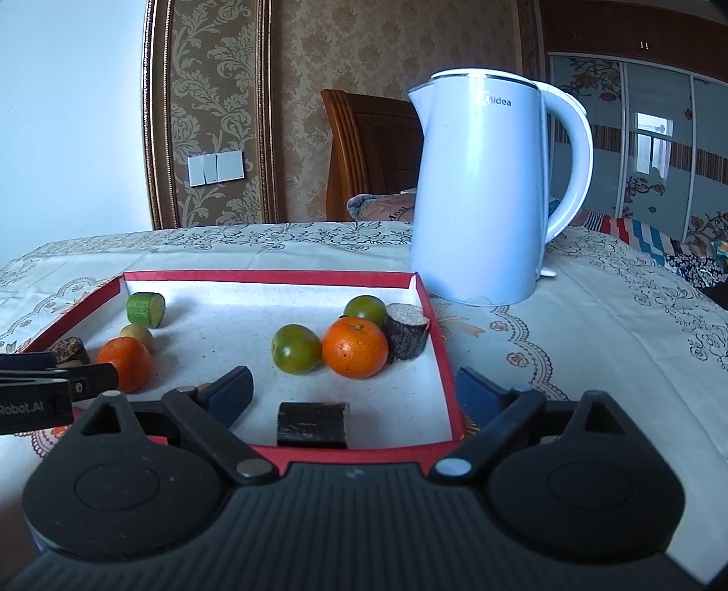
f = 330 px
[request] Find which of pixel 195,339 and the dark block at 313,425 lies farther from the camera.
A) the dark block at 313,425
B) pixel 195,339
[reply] B) pixel 195,339
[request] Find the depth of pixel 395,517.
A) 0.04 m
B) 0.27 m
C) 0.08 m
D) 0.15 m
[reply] A) 0.04 m
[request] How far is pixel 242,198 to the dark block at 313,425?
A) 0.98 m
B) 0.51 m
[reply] A) 0.98 m
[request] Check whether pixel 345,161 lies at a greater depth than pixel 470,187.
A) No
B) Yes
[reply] B) Yes
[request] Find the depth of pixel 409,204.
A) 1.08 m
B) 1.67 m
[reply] A) 1.08 m
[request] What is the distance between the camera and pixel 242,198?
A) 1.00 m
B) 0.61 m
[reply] A) 1.00 m
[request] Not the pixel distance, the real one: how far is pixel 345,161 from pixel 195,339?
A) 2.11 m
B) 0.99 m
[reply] B) 0.99 m
